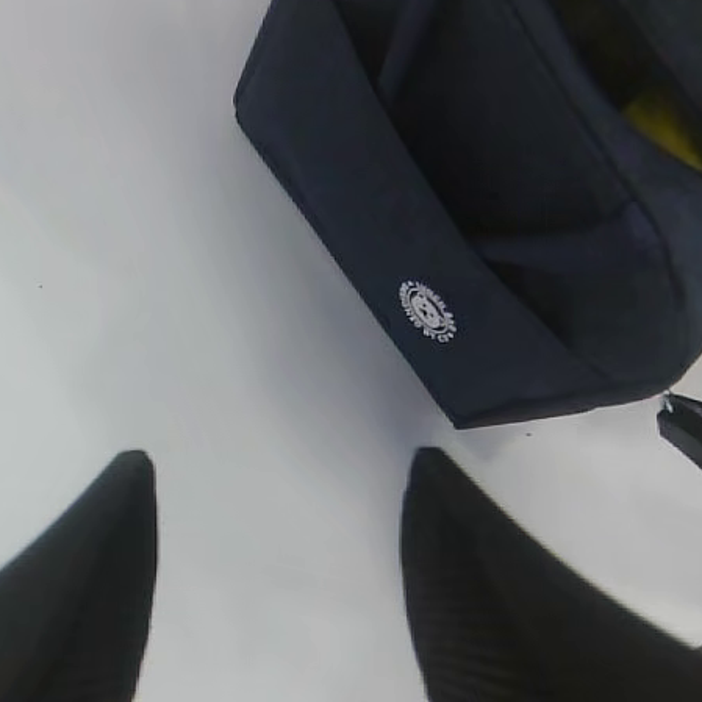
sideways offset the small round white emblem vs gripper
Answer in a sentence. Answer: I'd say 6.7 cm right.
If I'm looking through this camera, how far away is the small round white emblem? Tell me briefly. Answer: Maybe 34.0 cm.
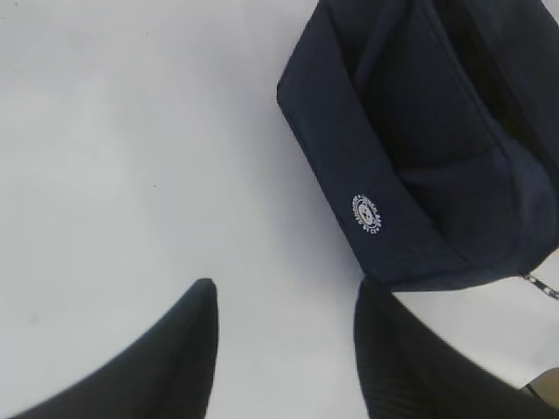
sideways offset the bag at pixel column 419, row 148 vs gripper
Answer in a sentence. Answer: I'd say 8.1 cm right.
If I'm looking through this camera, how far away is the bag at pixel column 419, row 148? Tell me briefly. Answer: Maybe 26.0 cm.
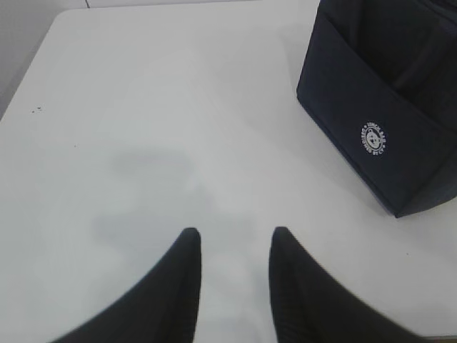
sideways offset the lunch bag at pixel column 385, row 107 vs gripper
Answer in a sentence. Answer: I'd say 13.2 cm right.
If I'm looking through this camera, how far away is the lunch bag at pixel column 385, row 107? Tell me briefly. Answer: Maybe 30.5 cm.
